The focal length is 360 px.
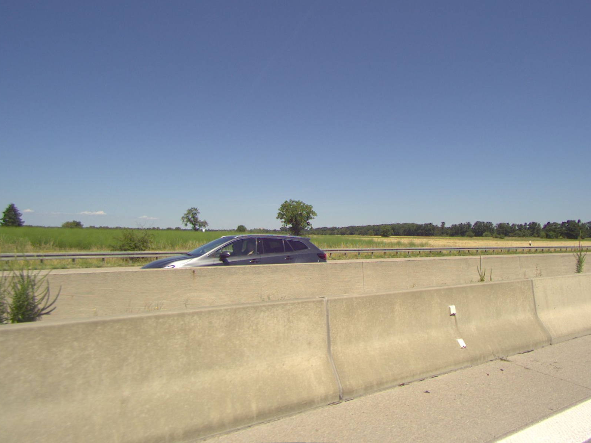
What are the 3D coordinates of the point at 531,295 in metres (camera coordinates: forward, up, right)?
(5.09, -1.01, 3.33)

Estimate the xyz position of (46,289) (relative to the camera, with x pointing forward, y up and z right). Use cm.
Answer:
(411, -74, -279)

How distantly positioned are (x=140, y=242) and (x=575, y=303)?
992 inches

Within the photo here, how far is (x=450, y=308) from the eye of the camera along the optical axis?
13.7 ft

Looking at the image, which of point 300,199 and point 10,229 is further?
point 300,199

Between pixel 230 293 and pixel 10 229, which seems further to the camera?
pixel 10 229

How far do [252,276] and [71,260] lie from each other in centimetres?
2044

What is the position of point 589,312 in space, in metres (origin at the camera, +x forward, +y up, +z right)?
(5.72, -1.38, 4.67)

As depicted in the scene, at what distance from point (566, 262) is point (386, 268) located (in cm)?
680

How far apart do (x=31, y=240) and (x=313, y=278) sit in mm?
27568

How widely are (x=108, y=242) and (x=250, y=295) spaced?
88.0 ft

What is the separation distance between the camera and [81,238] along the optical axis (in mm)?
27265

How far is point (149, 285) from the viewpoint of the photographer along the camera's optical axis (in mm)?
4665

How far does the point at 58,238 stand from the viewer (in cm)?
2670

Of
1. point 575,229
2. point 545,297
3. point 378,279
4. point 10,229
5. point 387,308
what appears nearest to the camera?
point 387,308

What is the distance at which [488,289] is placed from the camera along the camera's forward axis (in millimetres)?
4616

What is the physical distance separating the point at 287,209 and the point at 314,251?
59.4 m

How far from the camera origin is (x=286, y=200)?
70.7 m

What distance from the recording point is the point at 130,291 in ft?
14.9

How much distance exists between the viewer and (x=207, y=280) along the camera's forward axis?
5073mm

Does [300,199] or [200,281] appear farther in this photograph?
[300,199]

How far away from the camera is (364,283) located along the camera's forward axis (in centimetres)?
641

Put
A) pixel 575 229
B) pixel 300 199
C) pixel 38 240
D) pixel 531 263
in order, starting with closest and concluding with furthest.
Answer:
pixel 575 229 < pixel 531 263 < pixel 38 240 < pixel 300 199
